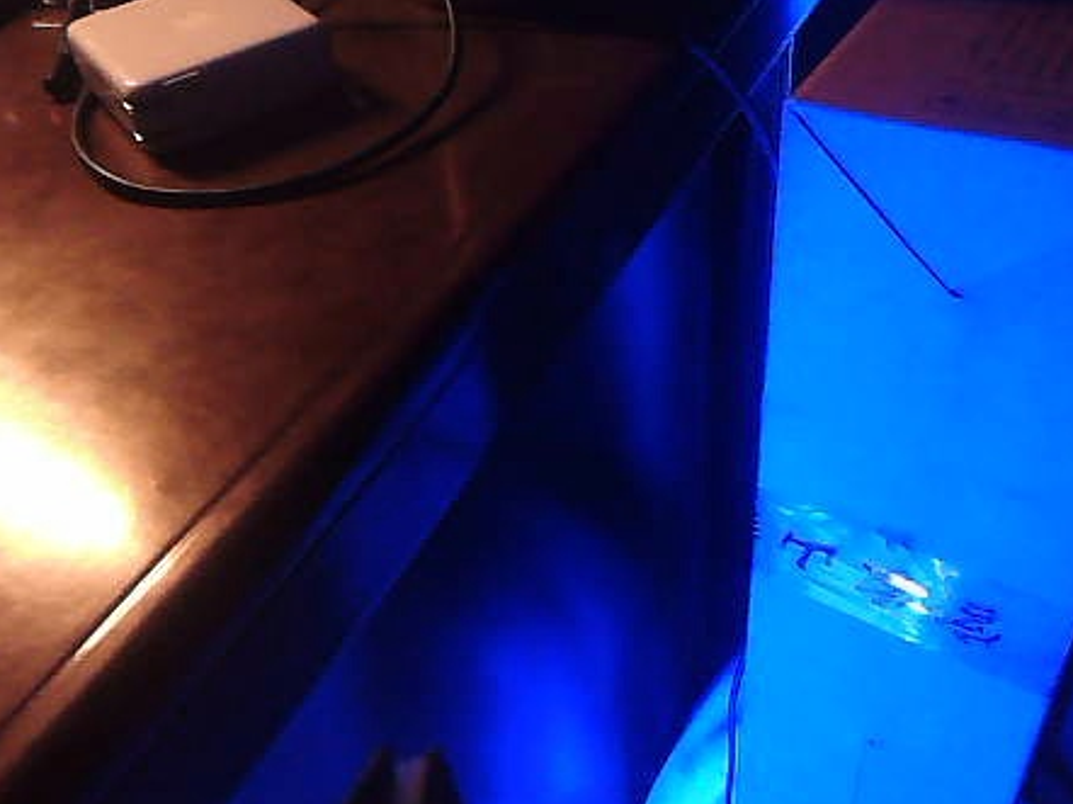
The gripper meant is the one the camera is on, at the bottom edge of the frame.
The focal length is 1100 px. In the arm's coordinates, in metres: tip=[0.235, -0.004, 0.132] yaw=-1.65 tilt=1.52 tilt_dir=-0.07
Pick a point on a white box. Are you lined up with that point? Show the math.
White box: at (195, 52)
Spot straight below the gripper: below the picture
Offset right in the picture ≈ -0.120 m
Offset up in the picture ≈ 0.330 m
Picture right, in the arm's axes = (cos(yaw), sin(yaw)) = (cos(-1.65), sin(-1.65)) = (-0.079, -0.997)
Picture up, in the arm's axes = (-sin(yaw), cos(yaw)) = (0.997, -0.079)
Move = offset right × picture right + offset up × picture up = -0.120 × (-0.079, -0.997) + 0.330 × (0.997, -0.079) = (0.338, 0.094) m
New position = tip + move = (0.235, -0.004) + (0.338, 0.094) = (0.573, 0.090) m
Distance to move = √(0.338² + 0.094²) = 0.351 m
Lined up (within 0.02 m)? 0.351 ≥ 0.02, so no
